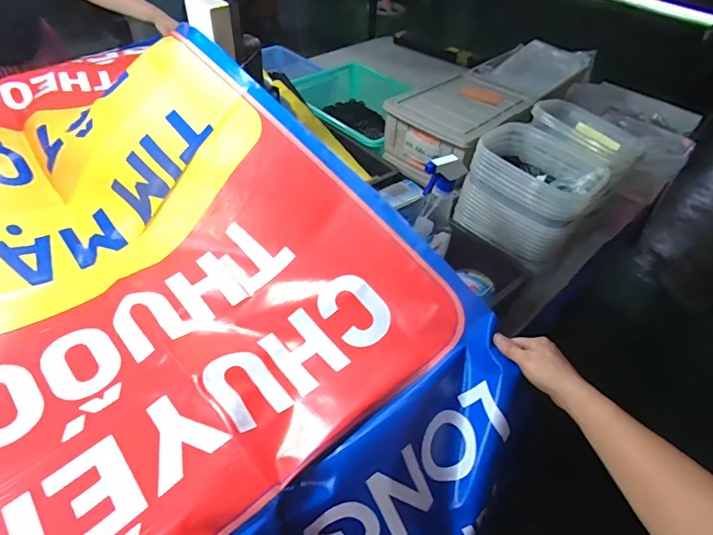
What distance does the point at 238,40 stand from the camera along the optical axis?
0.73 meters

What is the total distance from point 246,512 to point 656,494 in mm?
388

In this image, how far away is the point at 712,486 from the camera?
360 mm

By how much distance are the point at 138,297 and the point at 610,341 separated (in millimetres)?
1751

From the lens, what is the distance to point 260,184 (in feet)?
2.25

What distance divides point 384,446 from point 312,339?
7.00 inches

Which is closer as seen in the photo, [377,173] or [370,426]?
[370,426]

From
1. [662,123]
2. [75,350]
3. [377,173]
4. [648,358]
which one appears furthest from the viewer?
[648,358]

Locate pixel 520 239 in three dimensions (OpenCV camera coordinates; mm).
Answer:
(296, -50, 781)

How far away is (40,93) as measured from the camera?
35.15 inches

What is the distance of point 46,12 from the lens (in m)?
1.26

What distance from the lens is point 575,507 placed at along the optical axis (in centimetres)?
82.8

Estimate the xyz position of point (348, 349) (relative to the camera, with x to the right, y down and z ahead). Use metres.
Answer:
(-0.011, 0.118, 0.626)

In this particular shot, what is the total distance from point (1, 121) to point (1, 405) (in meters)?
0.65

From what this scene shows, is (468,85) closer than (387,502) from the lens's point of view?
No

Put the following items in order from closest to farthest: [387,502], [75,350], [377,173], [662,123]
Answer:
[387,502]
[75,350]
[377,173]
[662,123]

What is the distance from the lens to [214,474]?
1.528 ft

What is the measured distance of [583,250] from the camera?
3.122 ft

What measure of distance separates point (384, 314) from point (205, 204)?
342mm

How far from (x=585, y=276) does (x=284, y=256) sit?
4.727ft

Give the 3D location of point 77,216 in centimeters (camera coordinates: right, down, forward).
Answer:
(-49.3, -9.0, 76.5)

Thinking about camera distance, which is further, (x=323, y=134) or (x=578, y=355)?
(x=578, y=355)

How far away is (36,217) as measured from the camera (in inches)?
29.74
